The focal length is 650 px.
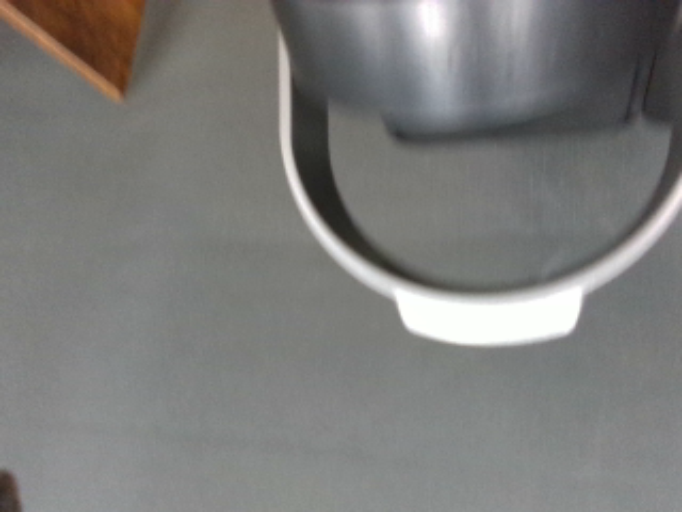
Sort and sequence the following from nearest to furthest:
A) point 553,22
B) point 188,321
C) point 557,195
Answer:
point 553,22 < point 557,195 < point 188,321

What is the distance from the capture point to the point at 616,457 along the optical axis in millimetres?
354

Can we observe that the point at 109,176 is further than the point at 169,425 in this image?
Yes

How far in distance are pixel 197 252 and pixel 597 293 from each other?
0.906 ft

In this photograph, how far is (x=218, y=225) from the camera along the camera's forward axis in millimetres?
482

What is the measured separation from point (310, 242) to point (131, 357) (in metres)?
0.152

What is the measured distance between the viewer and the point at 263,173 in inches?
19.23

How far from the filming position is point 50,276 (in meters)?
0.519

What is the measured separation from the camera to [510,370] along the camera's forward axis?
38.5 cm

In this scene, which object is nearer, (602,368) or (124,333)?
(602,368)

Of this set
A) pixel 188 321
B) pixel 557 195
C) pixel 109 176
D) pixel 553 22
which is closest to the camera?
pixel 553 22

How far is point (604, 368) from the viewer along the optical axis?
371mm

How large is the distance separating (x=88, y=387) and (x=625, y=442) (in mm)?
355

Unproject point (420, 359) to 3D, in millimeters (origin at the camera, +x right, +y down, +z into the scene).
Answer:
(43, 65, 406)

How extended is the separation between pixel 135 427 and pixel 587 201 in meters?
0.331

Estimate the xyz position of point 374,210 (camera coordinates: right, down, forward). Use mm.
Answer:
(15, -31, 458)

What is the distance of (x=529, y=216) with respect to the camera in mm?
411

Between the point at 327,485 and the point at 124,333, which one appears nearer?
the point at 327,485

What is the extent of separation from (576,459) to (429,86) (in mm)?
283

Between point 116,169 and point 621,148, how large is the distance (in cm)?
38.5

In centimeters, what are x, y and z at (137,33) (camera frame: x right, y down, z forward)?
(-19.8, -20.5, 60.7)

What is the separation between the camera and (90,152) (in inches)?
21.90

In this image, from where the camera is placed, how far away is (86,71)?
21.85 inches
